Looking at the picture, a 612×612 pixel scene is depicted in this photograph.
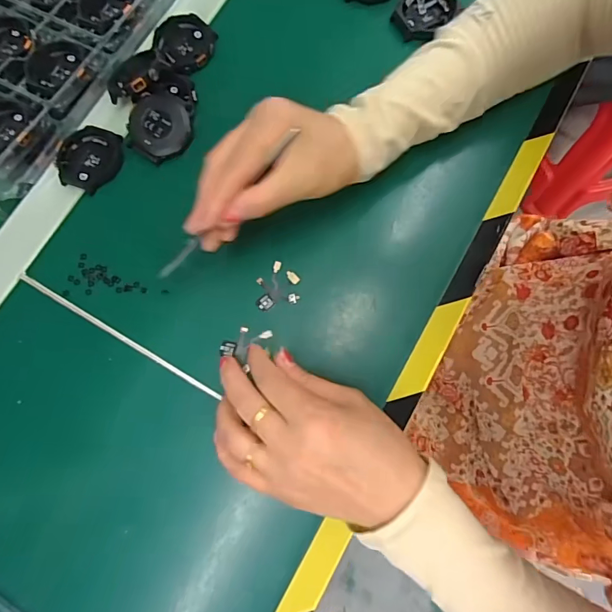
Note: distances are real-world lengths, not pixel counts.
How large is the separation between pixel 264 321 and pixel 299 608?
0.18 metres

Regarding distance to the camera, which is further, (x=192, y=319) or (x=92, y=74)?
(x=92, y=74)

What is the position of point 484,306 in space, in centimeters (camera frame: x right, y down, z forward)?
(17.7, 0.0, 40.9)

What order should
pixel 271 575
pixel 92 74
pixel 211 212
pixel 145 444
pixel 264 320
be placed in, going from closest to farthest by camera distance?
1. pixel 211 212
2. pixel 264 320
3. pixel 92 74
4. pixel 271 575
5. pixel 145 444

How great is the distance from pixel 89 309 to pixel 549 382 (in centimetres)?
37.2

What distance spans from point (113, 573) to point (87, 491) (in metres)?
0.10

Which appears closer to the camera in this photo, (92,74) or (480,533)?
(480,533)

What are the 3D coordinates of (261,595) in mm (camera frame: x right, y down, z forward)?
(-51, 329, 468)

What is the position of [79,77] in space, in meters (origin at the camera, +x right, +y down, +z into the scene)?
(-0.182, -0.183, 0.329)

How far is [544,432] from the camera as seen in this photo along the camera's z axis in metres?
0.35

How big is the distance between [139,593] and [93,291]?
0.35 m

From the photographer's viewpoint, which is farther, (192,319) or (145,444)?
(145,444)

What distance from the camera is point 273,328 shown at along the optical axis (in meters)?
0.29

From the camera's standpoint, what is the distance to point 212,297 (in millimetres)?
303

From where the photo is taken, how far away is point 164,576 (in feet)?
1.51

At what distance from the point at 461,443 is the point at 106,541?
41.0 cm

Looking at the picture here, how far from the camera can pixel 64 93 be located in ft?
1.07

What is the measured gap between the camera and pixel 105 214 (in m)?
0.32

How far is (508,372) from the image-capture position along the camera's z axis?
38.1cm

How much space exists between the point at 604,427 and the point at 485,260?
0.425ft

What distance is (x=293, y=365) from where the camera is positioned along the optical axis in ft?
0.84

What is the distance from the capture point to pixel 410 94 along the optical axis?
27.2cm

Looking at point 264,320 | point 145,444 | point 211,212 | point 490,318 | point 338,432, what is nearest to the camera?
point 338,432
